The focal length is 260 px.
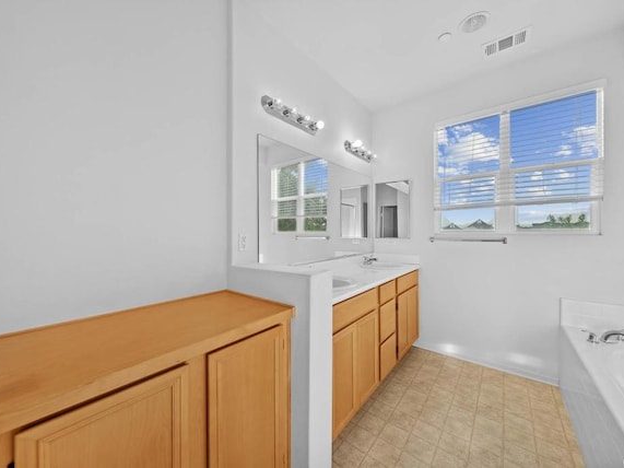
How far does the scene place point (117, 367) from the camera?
71cm

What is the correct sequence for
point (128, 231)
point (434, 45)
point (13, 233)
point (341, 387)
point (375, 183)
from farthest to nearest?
point (375, 183), point (434, 45), point (341, 387), point (128, 231), point (13, 233)

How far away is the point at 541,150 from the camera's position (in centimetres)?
220

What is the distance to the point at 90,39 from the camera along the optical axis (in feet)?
3.69

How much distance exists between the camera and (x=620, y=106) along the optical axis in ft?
6.19

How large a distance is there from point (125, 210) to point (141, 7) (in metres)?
0.98

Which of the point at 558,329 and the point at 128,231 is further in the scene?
the point at 558,329

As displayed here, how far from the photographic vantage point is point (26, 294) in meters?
0.99

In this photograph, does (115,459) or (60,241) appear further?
(60,241)

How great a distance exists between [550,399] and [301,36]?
3.32 metres

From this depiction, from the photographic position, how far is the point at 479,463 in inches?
56.3

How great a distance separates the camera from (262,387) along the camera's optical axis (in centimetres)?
110

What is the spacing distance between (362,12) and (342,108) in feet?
3.08

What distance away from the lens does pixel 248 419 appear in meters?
1.05

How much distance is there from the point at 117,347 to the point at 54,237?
0.56 metres

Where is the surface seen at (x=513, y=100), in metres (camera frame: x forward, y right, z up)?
(2.32, 1.81, 1.20)

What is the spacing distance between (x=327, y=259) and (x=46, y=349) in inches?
74.4

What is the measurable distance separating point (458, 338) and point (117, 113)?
10.3 feet

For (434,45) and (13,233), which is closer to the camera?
(13,233)

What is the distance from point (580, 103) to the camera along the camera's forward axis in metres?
2.04

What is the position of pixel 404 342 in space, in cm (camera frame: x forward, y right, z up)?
(244, 87, -102)

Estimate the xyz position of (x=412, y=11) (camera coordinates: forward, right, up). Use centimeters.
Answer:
(173, 67, 148)

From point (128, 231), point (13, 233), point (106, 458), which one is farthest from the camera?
point (128, 231)
